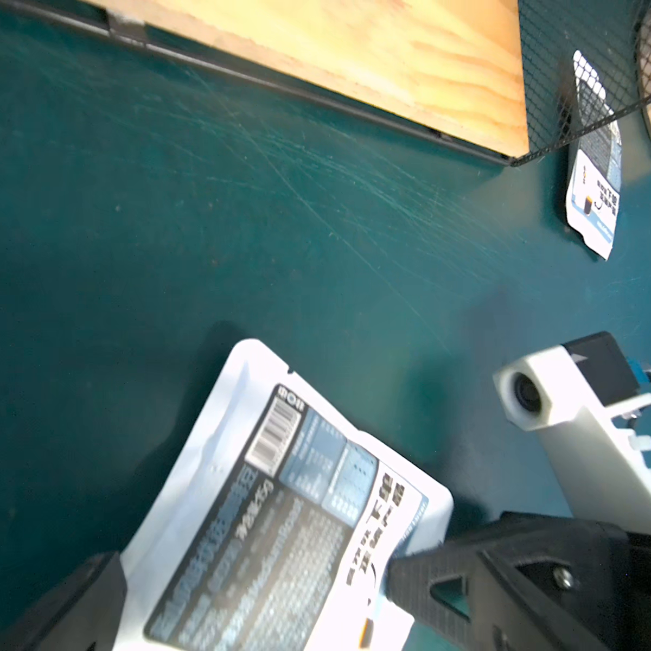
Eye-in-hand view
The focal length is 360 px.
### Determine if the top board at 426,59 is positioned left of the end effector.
no

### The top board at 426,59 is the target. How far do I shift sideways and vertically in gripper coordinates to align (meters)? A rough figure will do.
right: 0.06 m; up: 0.12 m

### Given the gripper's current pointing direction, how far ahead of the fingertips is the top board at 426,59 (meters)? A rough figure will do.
about 0.13 m

